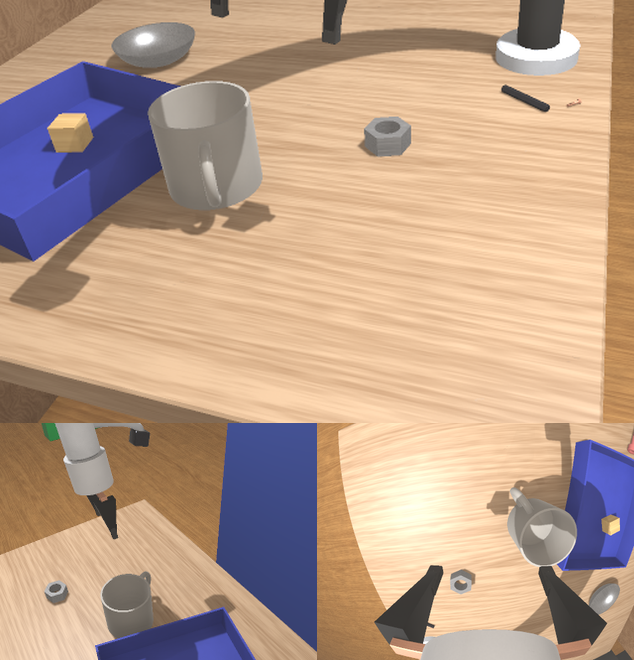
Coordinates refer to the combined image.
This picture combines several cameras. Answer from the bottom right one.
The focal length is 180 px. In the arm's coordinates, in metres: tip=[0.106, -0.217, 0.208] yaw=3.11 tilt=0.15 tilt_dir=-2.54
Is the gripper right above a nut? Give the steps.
Nut: pixel (458, 586)
Where the gripper would land: (479, 519)
Offset right in the picture ≈ -0.043 m
Offset up in the picture ≈ -0.128 m
Picture right, in the arm's axes = (cos(yaw), sin(yaw)) = (cos(3.11), sin(3.11)) = (-1.000, 0.032)
Picture up, in the arm's axes = (-sin(yaw), cos(yaw)) = (-0.032, -1.000)
Move = offset right * picture right + offset up * picture up = -0.043 * (-1.000, 0.032) + (-0.128) * (-0.032, -1.000) = (0.047, 0.127) m
New position = tip + move = (0.106, -0.217) + (0.047, 0.127) = (0.153, -0.090) m
Length of the move = sqrt(0.047^2 + 0.127^2) = 0.135 m
Lined up (within 0.02 m)? 0.135 >= 0.02, so no
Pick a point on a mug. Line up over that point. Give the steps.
Mug: pixel (542, 531)
Where the gripper would land: (479, 519)
Offset right in the picture ≈ 0.111 m
Offset up in the picture ≈ -0.024 m
Picture right, in the arm's axes = (cos(yaw), sin(yaw)) = (cos(3.11), sin(3.11)) = (-1.000, 0.032)
Picture up, in the arm's axes = (-sin(yaw), cos(yaw)) = (-0.032, -1.000)
Move = offset right * picture right + offset up * picture up = 0.111 * (-1.000, 0.032) + (-0.024) * (-0.032, -1.000) = (-0.110, 0.028) m
New position = tip + move = (0.106, -0.217) + (-0.110, 0.028) = (-0.004, -0.189) m
Length of the move = sqrt((-0.110)^2 + 0.028^2) = 0.114 m
Already lined up (within 0.02 m)? 0.114 >= 0.02, so no
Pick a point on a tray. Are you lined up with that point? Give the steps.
Tray: pixel (602, 499)
Where the gripper would land: (479, 519)
Offset right in the picture ≈ 0.245 m
Offset up in the picture ≈ 0.037 m
Picture right, in the arm's axes = (cos(yaw), sin(yaw)) = (cos(3.11), sin(3.11)) = (-1.000, 0.032)
Picture up, in the arm's axes = (-sin(yaw), cos(yaw)) = (-0.032, -1.000)
Move = offset right * picture right + offset up * picture up = 0.245 * (-1.000, 0.032) + 0.037 * (-0.032, -1.000) = (-0.246, -0.029) m
New position = tip + move = (0.106, -0.217) + (-0.246, -0.029) = (-0.140, -0.246) m
Length of the move = sqrt((-0.246)^2 + (-0.029)^2) = 0.248 m
Lined up (within 0.02 m)? 0.248 >= 0.02, so no
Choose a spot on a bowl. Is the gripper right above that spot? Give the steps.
Bowl: pixel (604, 597)
Where the gripper would land: (479, 519)
Offset right in the picture ≈ 0.339 m
Offset up in the picture ≈ -0.233 m
Picture right, in the arm's axes = (cos(yaw), sin(yaw)) = (cos(3.11), sin(3.11)) = (-1.000, 0.032)
Picture up, in the arm's axes = (-sin(yaw), cos(yaw)) = (-0.032, -1.000)
Move = offset right * picture right + offset up * picture up = 0.339 * (-1.000, 0.032) + (-0.233) * (-0.032, -1.000) = (-0.332, 0.244) m
New position = tip + move = (0.106, -0.217) + (-0.332, 0.244) = (-0.226, 0.027) m
Length of the move = sqrt((-0.332)^2 + 0.244^2) = 0.412 m
Lined up (within 0.02 m)? 0.412 >= 0.02, so no
